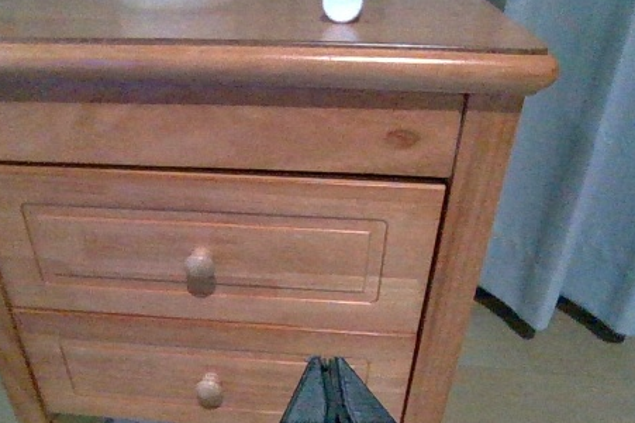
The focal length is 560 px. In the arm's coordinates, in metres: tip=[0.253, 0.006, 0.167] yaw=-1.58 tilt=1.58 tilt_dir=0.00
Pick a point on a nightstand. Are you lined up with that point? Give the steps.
Nightstand: at (432, 140)
Spot straight below the gripper: below the picture
Offset right in the picture ≈ 0.095 m
Offset up in the picture ≈ 0.301 m
Picture right, in the arm's axes = (cos(yaw), sin(yaw)) = (cos(-1.58), sin(-1.58)) = (-0.009, -1.000)
Picture up, in the arm's axes = (-sin(yaw), cos(yaw)) = (1.000, -0.009)
Move = offset right · picture right + offset up · picture up = 0.095 · (-0.009, -1.000) + 0.301 · (1.000, -0.009) = (0.300, -0.098) m
Goal = tip + move = (0.253, 0.006) + (0.300, -0.098) = (0.553, -0.092) m
Length of the move = √(0.300² + (-0.098)²) = 0.316 m
Lined up (within 0.02 m)? 0.316 ≥ 0.02, so no
